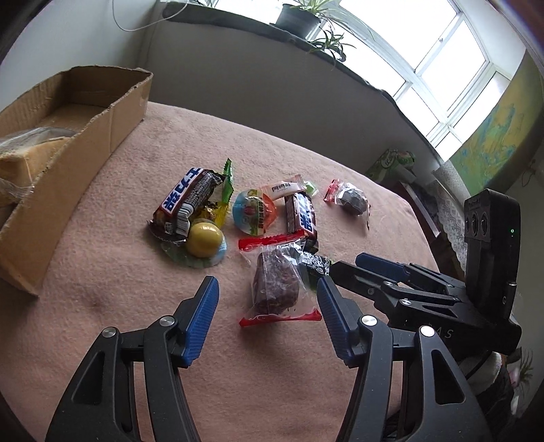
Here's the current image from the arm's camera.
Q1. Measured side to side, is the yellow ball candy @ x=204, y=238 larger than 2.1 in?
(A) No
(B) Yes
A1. (A) No

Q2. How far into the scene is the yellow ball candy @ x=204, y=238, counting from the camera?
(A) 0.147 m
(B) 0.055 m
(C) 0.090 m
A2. (A) 0.147 m

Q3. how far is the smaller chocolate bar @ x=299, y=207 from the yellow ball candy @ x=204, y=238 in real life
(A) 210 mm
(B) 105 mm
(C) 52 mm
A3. (B) 105 mm

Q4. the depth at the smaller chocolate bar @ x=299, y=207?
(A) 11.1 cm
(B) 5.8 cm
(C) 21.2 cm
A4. (C) 21.2 cm

